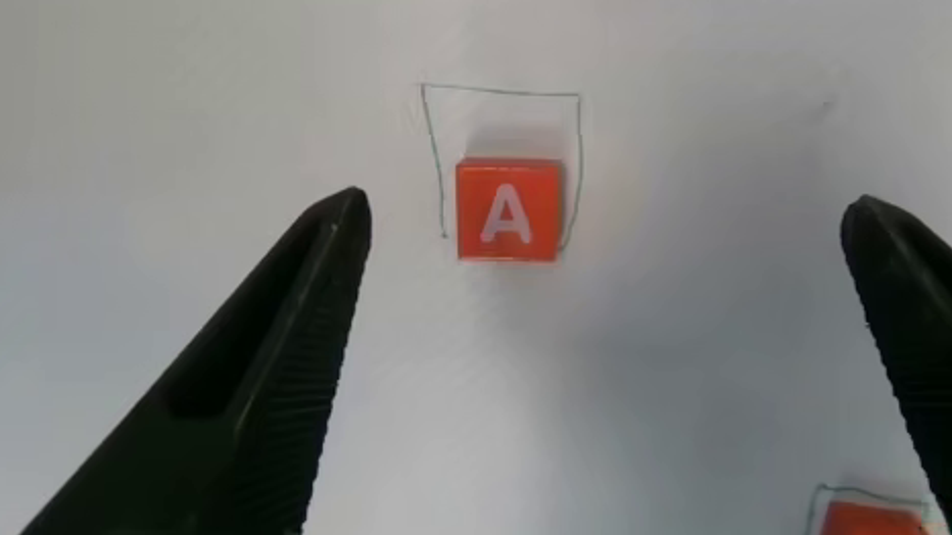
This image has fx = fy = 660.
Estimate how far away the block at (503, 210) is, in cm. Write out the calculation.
Physical span ≈ 3.0 cm
Opposite edges: (458, 210), (560, 210)
Span in the image = 560 - 458 = 102 px
Distance from the camera = focal length * physical span / span in the image = 660 * 3.0 / 102 = 19.4 cm
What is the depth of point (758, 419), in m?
0.222
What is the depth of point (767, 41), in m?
0.193
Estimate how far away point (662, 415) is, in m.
0.223
